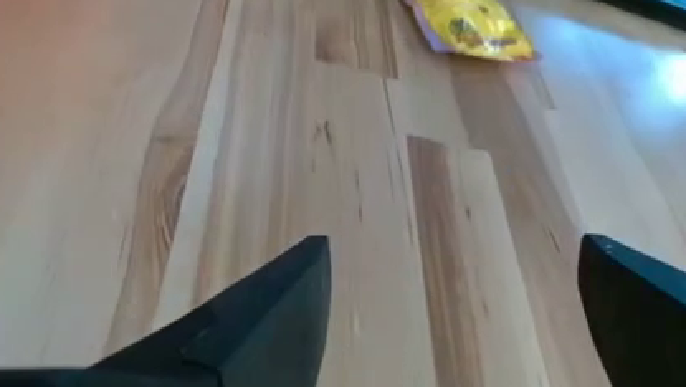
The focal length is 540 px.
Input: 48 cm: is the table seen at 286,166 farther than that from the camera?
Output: No
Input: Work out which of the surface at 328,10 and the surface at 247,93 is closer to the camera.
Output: The surface at 247,93
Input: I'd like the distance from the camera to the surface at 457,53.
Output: About 30.6 cm
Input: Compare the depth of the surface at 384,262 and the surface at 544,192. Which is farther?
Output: The surface at 544,192
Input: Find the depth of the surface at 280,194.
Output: About 20.6 cm
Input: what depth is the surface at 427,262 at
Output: About 20.5 cm
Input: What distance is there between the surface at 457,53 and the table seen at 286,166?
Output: About 14.5 cm
